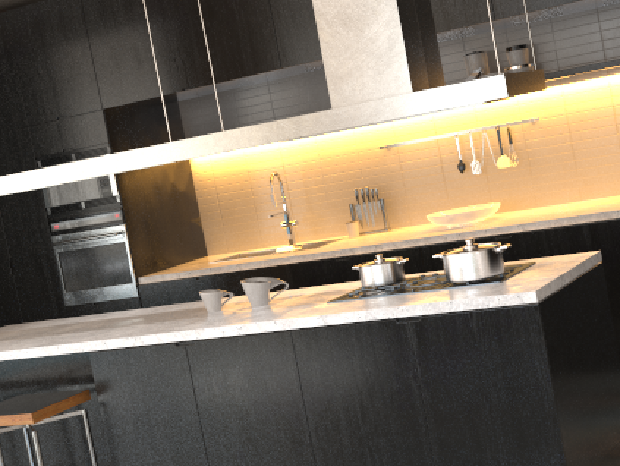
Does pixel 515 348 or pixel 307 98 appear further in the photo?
pixel 307 98

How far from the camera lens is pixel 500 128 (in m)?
8.92

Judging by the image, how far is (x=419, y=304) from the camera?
5259mm

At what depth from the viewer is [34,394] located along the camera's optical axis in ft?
20.9

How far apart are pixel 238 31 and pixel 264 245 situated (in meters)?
1.93

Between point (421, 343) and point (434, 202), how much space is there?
4.01 metres

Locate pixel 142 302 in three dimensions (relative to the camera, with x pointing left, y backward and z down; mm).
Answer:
(1192, -9207, 497)

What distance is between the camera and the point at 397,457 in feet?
17.7

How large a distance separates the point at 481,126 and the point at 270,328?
12.5 ft

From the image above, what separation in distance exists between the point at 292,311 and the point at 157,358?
66cm

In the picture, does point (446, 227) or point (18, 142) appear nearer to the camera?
point (446, 227)

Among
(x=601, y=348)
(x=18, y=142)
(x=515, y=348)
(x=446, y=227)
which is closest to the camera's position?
(x=515, y=348)

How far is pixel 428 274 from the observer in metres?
6.20

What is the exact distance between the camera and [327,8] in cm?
556

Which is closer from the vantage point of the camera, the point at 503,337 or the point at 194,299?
the point at 503,337

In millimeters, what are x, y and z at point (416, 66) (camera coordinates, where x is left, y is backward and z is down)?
(-449, -5532, -701)

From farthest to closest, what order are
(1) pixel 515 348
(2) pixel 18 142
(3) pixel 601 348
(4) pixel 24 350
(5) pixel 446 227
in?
(2) pixel 18 142
(5) pixel 446 227
(4) pixel 24 350
(3) pixel 601 348
(1) pixel 515 348

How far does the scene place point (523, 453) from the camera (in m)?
5.15

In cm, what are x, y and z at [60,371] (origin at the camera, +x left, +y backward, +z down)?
(127, -655, 71)

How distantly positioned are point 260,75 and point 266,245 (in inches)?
63.6

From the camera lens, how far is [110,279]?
9306mm

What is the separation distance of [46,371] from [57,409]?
614 mm

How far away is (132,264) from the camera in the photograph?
920 cm
